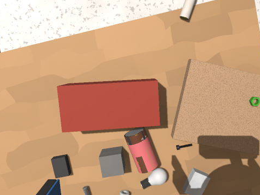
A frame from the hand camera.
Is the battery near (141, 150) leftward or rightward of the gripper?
left
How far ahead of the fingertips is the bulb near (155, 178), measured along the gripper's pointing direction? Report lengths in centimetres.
22.1
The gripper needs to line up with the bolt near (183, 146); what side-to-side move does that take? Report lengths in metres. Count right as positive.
0.033
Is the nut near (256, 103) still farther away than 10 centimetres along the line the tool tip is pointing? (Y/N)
Y
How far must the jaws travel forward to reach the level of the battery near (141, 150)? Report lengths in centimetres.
21.5
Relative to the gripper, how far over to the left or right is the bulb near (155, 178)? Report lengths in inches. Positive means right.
-0.4
